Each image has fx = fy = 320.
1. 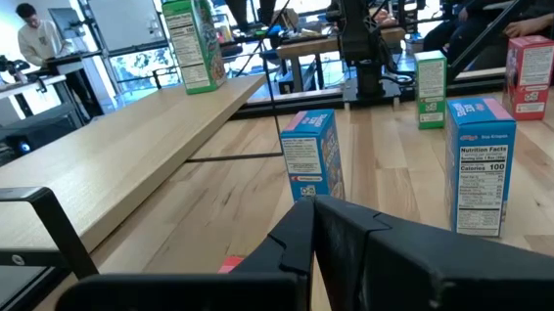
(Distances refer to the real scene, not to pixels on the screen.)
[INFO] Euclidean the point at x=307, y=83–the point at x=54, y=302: 249.2 cm
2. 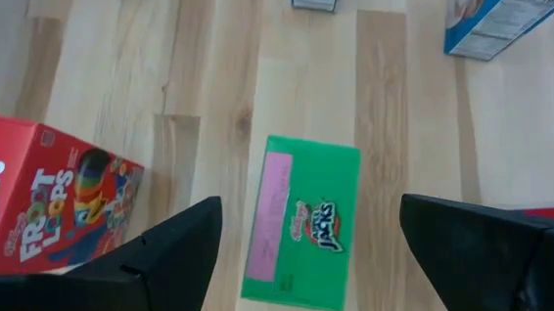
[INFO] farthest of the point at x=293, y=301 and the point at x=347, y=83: the point at x=347, y=83
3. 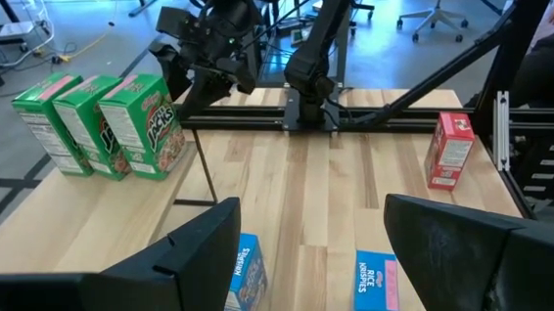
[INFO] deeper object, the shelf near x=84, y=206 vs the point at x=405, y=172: the point at x=405, y=172
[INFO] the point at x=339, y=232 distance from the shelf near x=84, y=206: 36.9 cm
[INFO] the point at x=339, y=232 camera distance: 51.9 cm
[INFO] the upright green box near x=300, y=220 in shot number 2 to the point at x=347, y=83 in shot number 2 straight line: 18.0 cm
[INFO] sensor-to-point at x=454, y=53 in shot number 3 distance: 283.6 cm
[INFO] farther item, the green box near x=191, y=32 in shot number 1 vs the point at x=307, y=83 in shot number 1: the point at x=307, y=83 in shot number 1
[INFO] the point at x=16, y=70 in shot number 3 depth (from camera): 313.9 cm
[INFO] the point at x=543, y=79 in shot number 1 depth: 47.5 cm
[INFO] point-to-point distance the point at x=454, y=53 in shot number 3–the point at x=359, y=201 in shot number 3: 289.0 cm
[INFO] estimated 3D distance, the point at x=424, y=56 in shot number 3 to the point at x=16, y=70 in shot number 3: 393.0 cm
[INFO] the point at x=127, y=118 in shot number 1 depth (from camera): 39.8 cm
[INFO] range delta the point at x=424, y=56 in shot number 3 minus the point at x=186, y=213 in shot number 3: 226.9 cm
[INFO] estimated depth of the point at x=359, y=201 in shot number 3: 56.4 cm
